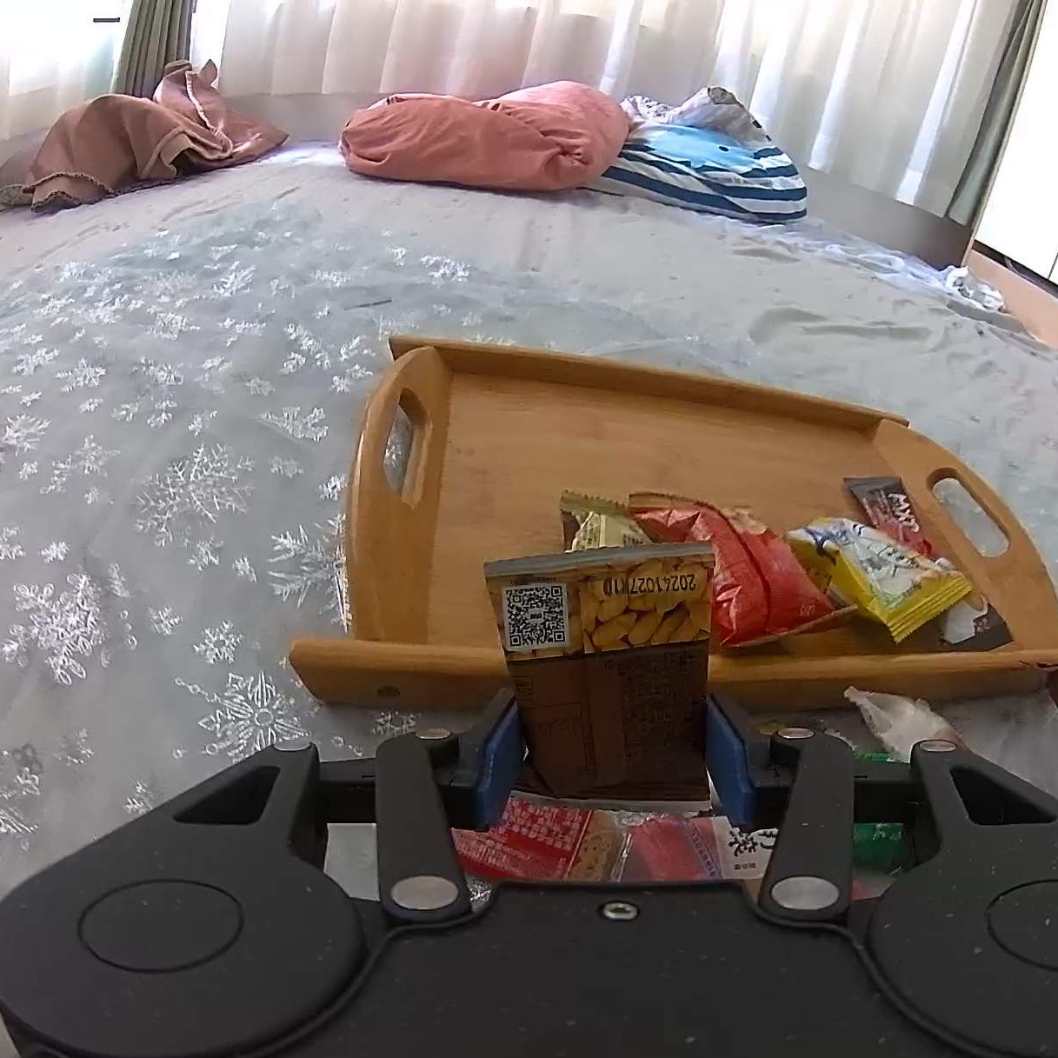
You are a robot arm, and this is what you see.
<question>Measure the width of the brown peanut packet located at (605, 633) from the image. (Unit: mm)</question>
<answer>A gripper closing on the brown peanut packet located at (605, 633) needs an opening of about 43 mm.</answer>
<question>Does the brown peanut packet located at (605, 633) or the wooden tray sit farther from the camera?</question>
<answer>Of the brown peanut packet located at (605, 633) and the wooden tray, the more remote from the camera is the wooden tray.</answer>
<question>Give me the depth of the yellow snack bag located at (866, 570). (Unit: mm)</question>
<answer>From where the picture was taken, the yellow snack bag located at (866, 570) is about 275 mm away.</answer>
